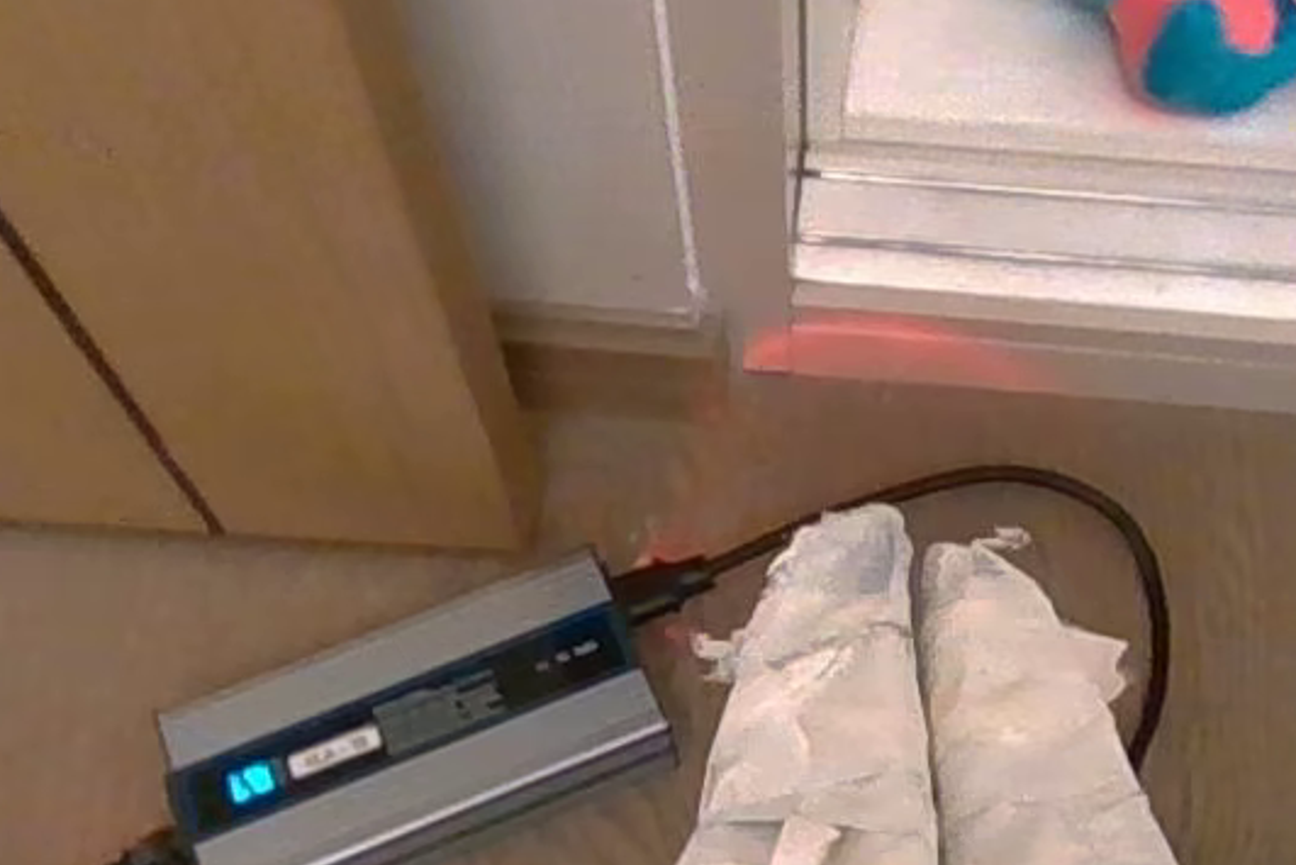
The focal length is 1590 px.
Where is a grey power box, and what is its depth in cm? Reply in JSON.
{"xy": [369, 756], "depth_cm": 72.3}
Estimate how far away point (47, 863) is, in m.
0.760
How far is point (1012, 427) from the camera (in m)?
0.843
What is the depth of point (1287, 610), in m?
0.793
